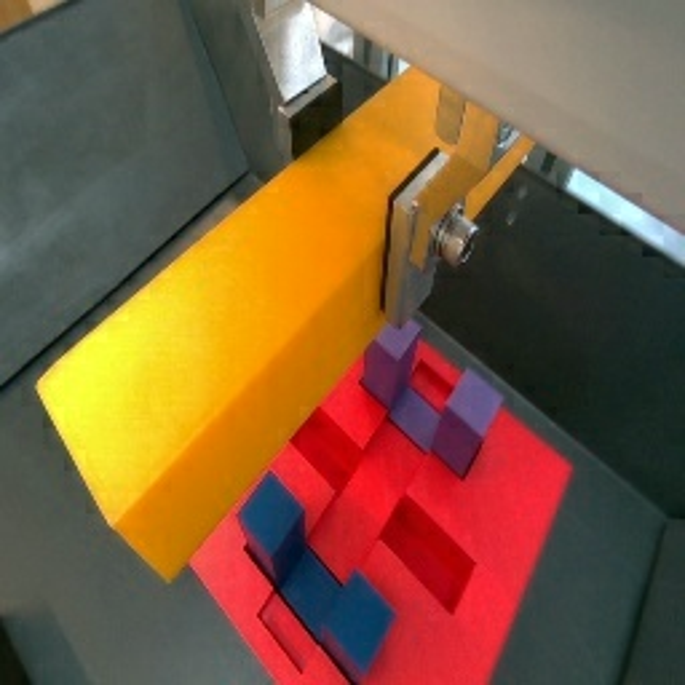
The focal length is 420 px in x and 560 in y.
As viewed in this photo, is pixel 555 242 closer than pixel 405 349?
No

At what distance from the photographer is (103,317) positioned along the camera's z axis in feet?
1.489

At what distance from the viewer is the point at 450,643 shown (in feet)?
0.902

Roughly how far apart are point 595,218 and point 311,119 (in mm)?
276

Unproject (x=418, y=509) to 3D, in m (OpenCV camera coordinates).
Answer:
(0.064, 0.097, 0.320)

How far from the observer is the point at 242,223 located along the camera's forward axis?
0.114m

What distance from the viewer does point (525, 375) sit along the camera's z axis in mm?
407

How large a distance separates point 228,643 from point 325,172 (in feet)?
0.983

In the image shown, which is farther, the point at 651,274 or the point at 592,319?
the point at 592,319

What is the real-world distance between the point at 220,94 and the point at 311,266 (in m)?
0.492

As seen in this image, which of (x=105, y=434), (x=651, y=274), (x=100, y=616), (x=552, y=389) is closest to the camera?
(x=105, y=434)

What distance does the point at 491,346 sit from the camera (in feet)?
1.378

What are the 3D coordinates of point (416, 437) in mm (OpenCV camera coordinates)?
(68, 60, 350)

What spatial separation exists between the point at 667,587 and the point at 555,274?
205mm

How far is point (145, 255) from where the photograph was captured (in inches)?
19.10

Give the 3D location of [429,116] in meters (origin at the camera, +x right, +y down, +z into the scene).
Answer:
(0.032, -0.058, 0.142)

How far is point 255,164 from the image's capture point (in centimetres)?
54.1

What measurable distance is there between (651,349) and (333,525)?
267 millimetres

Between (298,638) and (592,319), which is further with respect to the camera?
(592,319)

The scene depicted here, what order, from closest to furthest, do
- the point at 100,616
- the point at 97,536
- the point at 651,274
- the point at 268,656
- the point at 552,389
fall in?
the point at 268,656
the point at 651,274
the point at 100,616
the point at 97,536
the point at 552,389

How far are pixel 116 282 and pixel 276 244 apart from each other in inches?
16.77

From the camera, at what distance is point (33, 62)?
0.412 meters

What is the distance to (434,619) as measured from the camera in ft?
0.923
